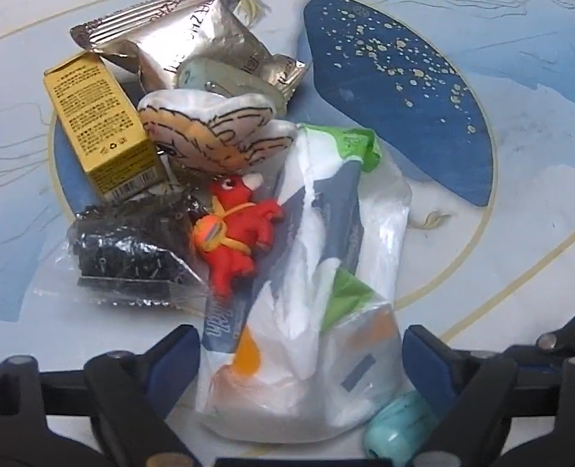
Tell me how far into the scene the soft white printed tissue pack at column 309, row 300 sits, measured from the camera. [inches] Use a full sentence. The z-distance from the camera to the soft white printed tissue pack at column 309, row 300 is 5.1 in.
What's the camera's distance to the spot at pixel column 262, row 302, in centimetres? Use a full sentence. In this image, the depth of the spot at pixel column 262, row 302 is roughly 13.4 cm.
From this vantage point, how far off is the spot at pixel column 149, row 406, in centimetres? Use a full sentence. The spot at pixel column 149, row 406 has a depth from the camera of 7.7 cm.
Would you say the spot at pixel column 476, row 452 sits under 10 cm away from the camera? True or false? True
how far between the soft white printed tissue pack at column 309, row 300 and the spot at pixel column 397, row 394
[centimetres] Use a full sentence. The 3D distance between the soft white printed tissue pack at column 309, row 300 and the spot at pixel column 397, row 394 comes to 5.0 cm.
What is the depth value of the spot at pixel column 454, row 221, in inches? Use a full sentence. Relative to the camera, the spot at pixel column 454, row 221 sits at a depth of 8.2 in.
